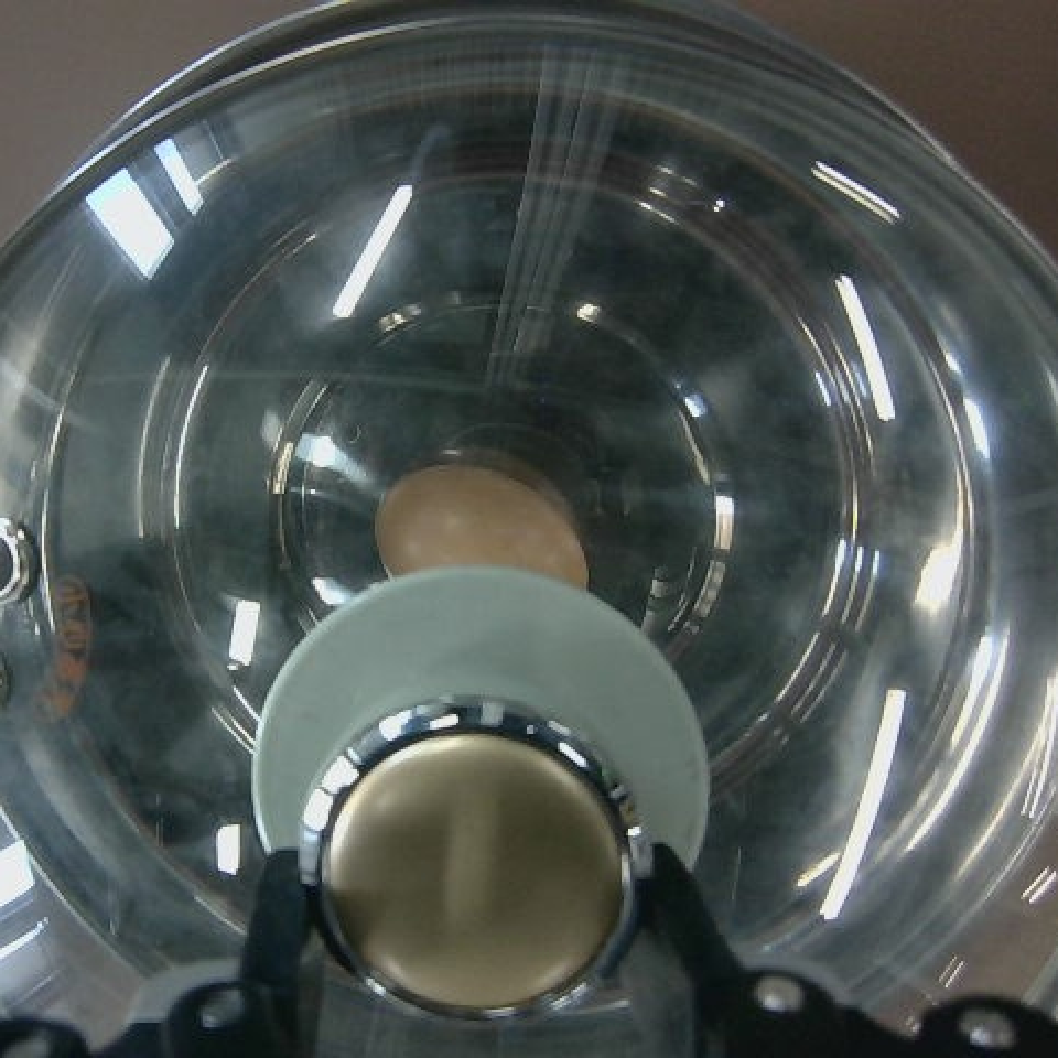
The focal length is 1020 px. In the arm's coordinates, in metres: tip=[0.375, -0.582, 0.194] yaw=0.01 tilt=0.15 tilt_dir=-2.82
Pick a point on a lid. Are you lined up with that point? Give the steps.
Lid: at (602, 254)
Spot straight below the gripper: (468, 905)
Error right in the picture ≈ 0.026 m
Error up in the picture ≈ 0.113 m
Picture right, in the arm's axes = (cos(yaw), sin(yaw)) = (cos(0.01), sin(0.01)) = (1.000, 0.010)
Picture up, in the arm's axes = (-sin(yaw), cos(yaw)) = (-0.010, 1.000)
Move = error right × picture right + error up × picture up = 0.026 × (1.000, 0.010) + 0.113 × (-0.010, 1.000) = (0.025, 0.113) m
New position = tip + move = (0.375, -0.582) + (0.025, 0.113) = (0.400, -0.469) m
Length of the move = √(0.025² + 0.113²) = 0.116 m
Lined up (within 0.02 m)? 0.116 ≥ 0.02, so no
